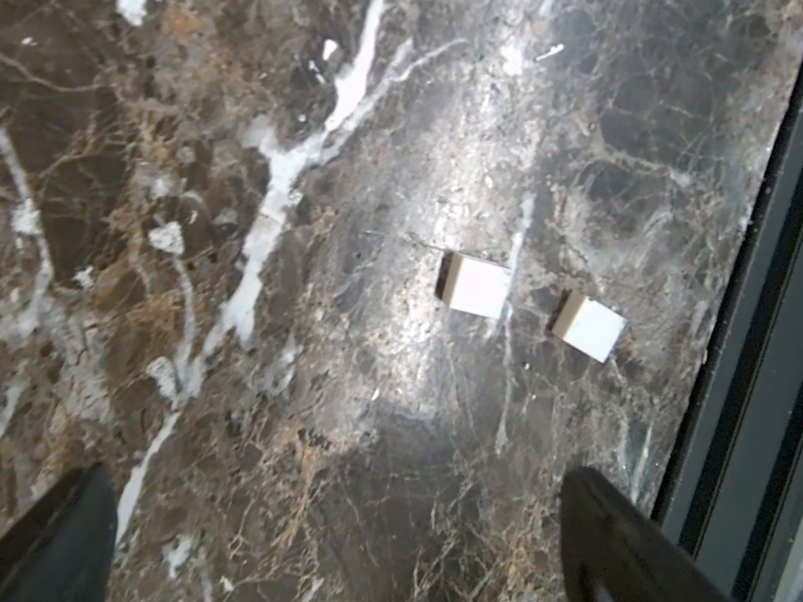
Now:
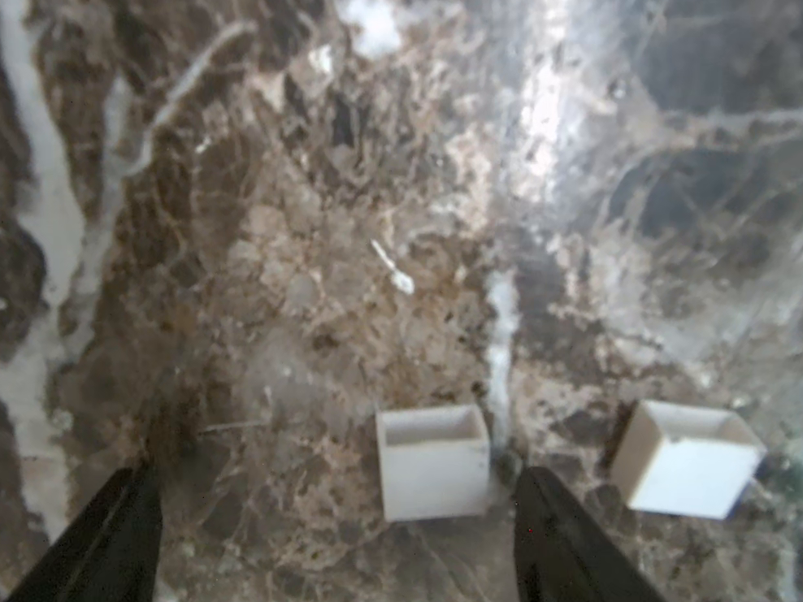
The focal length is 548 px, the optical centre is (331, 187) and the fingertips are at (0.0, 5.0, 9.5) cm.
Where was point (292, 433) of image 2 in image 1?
[408, 250]
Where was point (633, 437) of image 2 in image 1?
[568, 306]
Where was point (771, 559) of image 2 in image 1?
[616, 426]
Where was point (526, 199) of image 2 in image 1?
[548, 161]
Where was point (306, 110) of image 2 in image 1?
[476, 85]
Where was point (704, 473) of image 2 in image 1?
[599, 326]
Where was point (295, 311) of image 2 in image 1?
[436, 178]
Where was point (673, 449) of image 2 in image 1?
[589, 305]
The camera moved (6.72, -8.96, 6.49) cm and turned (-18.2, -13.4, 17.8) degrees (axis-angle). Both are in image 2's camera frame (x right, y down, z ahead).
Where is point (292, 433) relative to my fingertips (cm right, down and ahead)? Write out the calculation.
In image 1: (408, 250)
Lens distortion: small
Without the rotation = (408, 250) rotated by (18.2, 13.4, -17.8) degrees = (537, 24)
Disparity in y = 24 - 433 = -409 px
Pixels from centre = 24 - 187 = -163 px
Depth = (focal length * move down - pixels from centre * move ahead) / disparity = (548 * (-8.96) - (-163) * 6.49) / (-409) = (-4910.08 - (-1057.87)) / (-409) = -3852.21 / (-409) = 9.4 cm
Right of the camera ≈ -0.7 cm
Down from the camera ≈ 4.0 cm
From the fingertips = (right, down, depth) - fingertips = (-0.7, 4.0, 9.4) - (0.0, 5.0, 9.5) = (-0.7, -1.0, -0.1) cm
Between the fingers? maybe
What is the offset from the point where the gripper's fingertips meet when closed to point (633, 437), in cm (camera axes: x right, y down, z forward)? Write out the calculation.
In image 1: (568, 306)
Lens distortion: small
Without the rotation = (568, 306) rotated by (18.2, 13.4, -17.8) degrees = (742, 24)
Disparity in y = 24 - 437 = -413 px
Pixels from centre = 24 - 187 = -163 px
Depth = (focal length * move down - pixels from centre * move ahead) / disparity = (548 * (-8.96) - (-163) * 6.49) / (-413) = (-4910.08 - (-1057.87)) / (-413) = -3852.21 / (-413) = 9.3 cm
Right of the camera ≈ 5.2 cm
Down from the camera ≈ 4.0 cm
From the fingertips = (right, down, depth) - fingertips = (5.2, 4.0, 9.3) - (0.0, 5.0, 9.5) = (5.2, -1.0, -0.2) cm
Between the fingers? no
